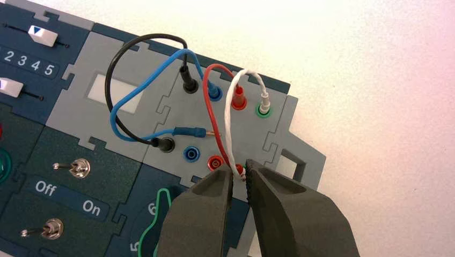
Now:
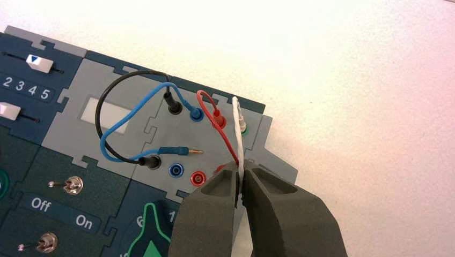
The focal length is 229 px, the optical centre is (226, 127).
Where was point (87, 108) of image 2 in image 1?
[95, 85]
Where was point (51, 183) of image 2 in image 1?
[56, 165]
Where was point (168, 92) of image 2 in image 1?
[184, 65]
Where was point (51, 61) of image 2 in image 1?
[56, 34]
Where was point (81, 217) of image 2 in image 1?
[88, 203]
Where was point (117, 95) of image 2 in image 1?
[127, 72]
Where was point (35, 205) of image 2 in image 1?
[39, 188]
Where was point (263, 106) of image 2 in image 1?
[288, 85]
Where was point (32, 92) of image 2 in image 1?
[35, 67]
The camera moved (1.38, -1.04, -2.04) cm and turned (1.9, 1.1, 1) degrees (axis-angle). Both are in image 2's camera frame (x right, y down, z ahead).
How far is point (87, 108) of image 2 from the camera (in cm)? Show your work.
Same point in image 1: (95, 85)
Lens distortion: small
With the camera's turn undone = (95, 85) rotated by (-1.9, -1.1, -1) degrees = (89, 95)
Shift in y = 95 - 108 = -13 px
Pixels from centre = 95 - 127 = -32 px
Depth = (focal length * move down - pixels from centre * move ahead) / shift = (229 * (-1.04) - (-32) * (-2.04)) / (-13) = (-238.16 - 65.28) / (-13) = -303.44 / (-13) = 23.3 cm
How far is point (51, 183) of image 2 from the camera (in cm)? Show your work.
Same point in image 1: (56, 165)
Lens distortion: small
With the camera's turn undone = (56, 165) rotated by (-1.9, -1.1, -1) degrees = (49, 177)
Shift in y = 177 - 183 = -6 px, too small to triangulate
Depth ≈ 19.1 cm
